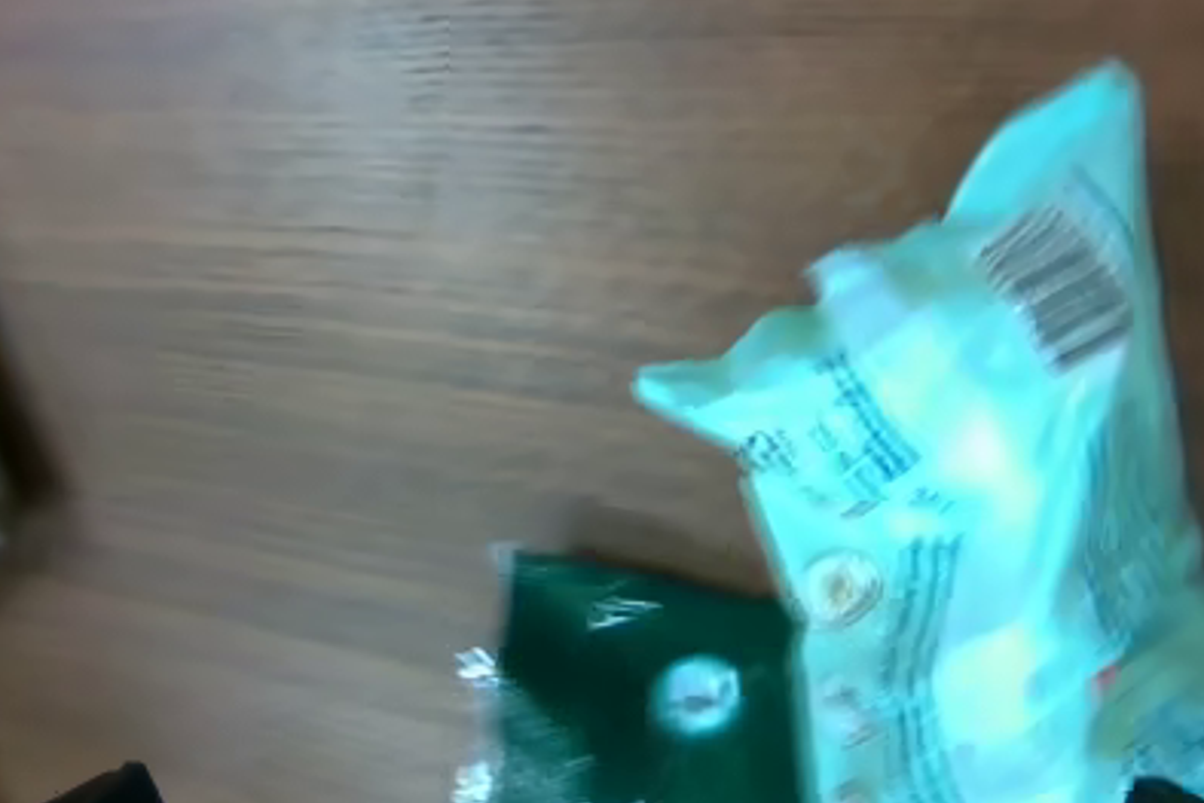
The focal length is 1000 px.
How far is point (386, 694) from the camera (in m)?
0.220
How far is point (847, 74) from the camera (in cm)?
17.1
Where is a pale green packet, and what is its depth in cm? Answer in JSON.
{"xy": [939, 407], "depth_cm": 13.5}
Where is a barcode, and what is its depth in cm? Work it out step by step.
Pixel: (1049, 267)
Edge pixels: (1015, 223), (1105, 343)
Size in pixels = √((1105 - 1015)² + (343 - 223)²) = 150 px
True size ≈ 2.0 cm
Distance from the camera = focal length · true size / size in pixels = 1000 · 2.0 / 150 = 13.3 cm
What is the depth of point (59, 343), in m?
0.241
